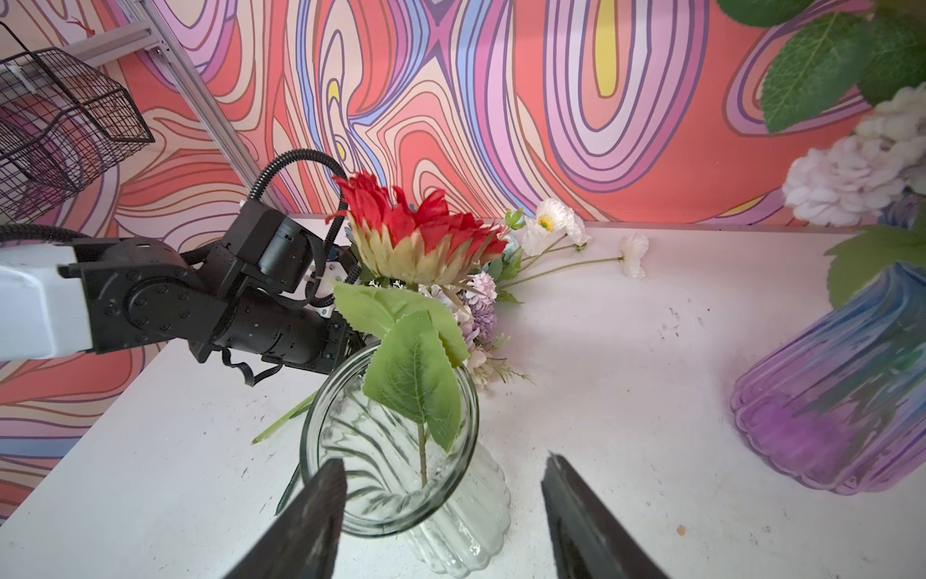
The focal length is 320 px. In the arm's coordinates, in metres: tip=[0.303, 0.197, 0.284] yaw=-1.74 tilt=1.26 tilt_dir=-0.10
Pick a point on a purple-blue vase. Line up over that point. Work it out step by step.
Purple-blue vase: pixel (827, 405)
Spot straight below the gripper: below the picture
Error right in the picture ≈ 0.247 m
Error up in the picture ≈ 0.076 m
Picture right, in the arm's axes = (cos(yaw), sin(yaw)) = (cos(-1.74), sin(-1.74)) = (-0.168, -0.986)
Picture up, in the arm's axes = (-sin(yaw), cos(yaw)) = (0.986, -0.168)
Move = error right * picture right + error up * picture up = 0.247 * (-0.168, -0.986) + 0.076 * (0.986, -0.168) = (0.033, -0.256) m
New position = tip + move = (0.303, 0.197) + (0.033, -0.256) = (0.336, -0.059) m
Length of the move = sqrt(0.033^2 + (-0.256)^2) = 0.258 m
Lined up before the move (within 0.02 m)? 0.258 >= 0.02, so no
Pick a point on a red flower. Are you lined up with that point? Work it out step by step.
Red flower: pixel (426, 246)
Spot straight below the gripper: below the picture
Error right in the picture ≈ -0.001 m
Error up in the picture ≈ 0.079 m
Picture right, in the arm's axes = (cos(yaw), sin(yaw)) = (cos(-1.74), sin(-1.74)) = (-0.168, -0.986)
Picture up, in the arm's axes = (-sin(yaw), cos(yaw)) = (0.986, -0.168)
Move = error right * picture right + error up * picture up = -0.001 * (-0.168, -0.986) + 0.079 * (0.986, -0.168) = (0.078, -0.012) m
New position = tip + move = (0.303, 0.197) + (0.078, -0.012) = (0.381, 0.185) m
Length of the move = sqrt(0.078^2 + (-0.012)^2) = 0.079 m
Lined up (within 0.02 m)? 0.079 >= 0.02, so no
